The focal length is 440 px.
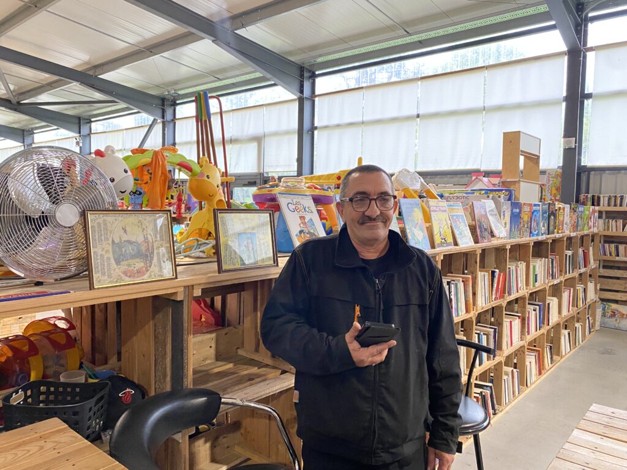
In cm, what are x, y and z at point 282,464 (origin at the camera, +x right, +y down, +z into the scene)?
(-15, 114, 220)

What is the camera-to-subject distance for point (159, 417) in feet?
4.27

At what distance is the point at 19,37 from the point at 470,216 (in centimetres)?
953

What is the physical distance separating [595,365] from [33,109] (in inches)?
591

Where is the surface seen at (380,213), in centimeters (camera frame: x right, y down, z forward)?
(23, -7, 155)

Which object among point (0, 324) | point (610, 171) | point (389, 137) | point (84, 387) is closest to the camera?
point (84, 387)

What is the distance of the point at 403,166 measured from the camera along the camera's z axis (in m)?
9.01

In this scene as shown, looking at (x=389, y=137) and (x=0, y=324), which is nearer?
(x=0, y=324)

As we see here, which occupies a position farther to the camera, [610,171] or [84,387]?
[610,171]

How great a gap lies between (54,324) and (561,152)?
762cm

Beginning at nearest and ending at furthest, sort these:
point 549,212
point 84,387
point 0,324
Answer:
point 84,387
point 0,324
point 549,212

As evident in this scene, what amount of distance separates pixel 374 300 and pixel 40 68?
10.4m

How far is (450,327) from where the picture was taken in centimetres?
167

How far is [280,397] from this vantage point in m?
2.23

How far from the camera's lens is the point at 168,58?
968 cm

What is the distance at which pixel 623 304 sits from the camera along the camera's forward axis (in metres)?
6.80

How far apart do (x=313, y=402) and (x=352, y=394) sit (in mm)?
146

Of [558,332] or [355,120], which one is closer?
[558,332]

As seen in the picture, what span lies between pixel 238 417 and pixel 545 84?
7.42 meters

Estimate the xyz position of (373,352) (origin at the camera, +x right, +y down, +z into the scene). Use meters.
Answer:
(0.18, 0.36, 1.36)

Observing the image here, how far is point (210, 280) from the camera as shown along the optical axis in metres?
1.59

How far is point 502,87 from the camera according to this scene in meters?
7.77

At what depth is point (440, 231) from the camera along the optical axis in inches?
116
